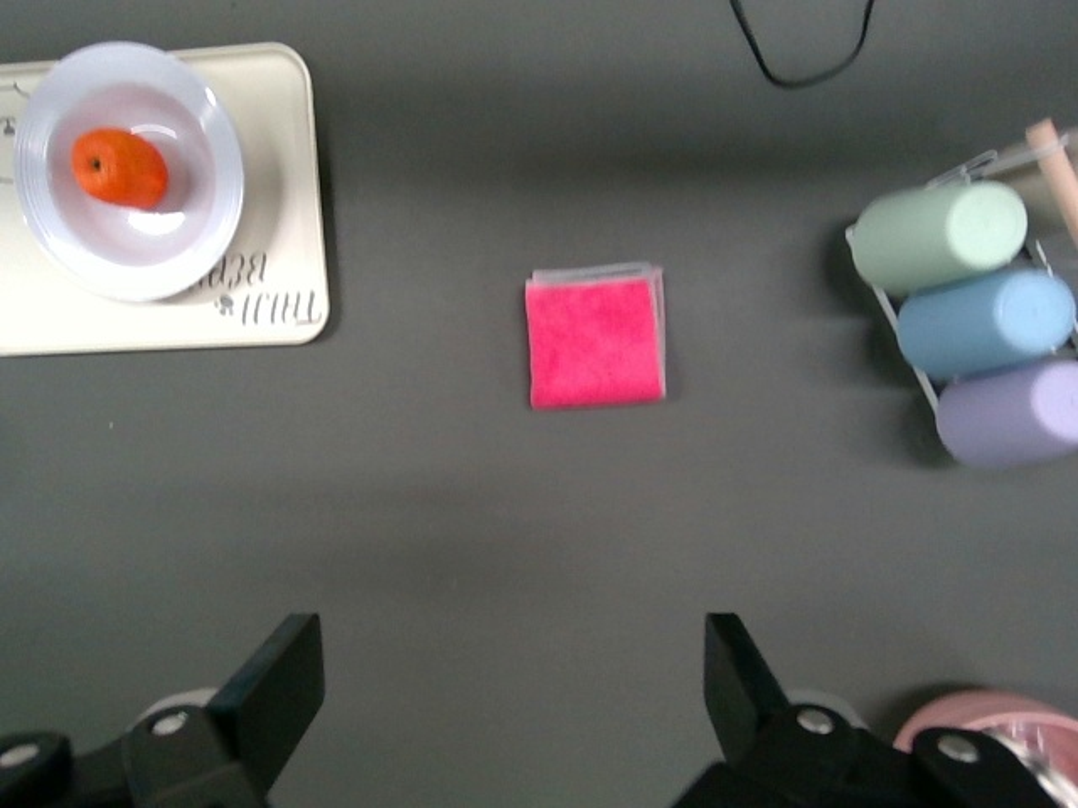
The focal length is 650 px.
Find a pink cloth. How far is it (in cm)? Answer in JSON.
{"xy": [597, 339], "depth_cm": 57.2}
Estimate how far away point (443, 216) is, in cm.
59.2
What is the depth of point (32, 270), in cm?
64.0
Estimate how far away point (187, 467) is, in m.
0.652
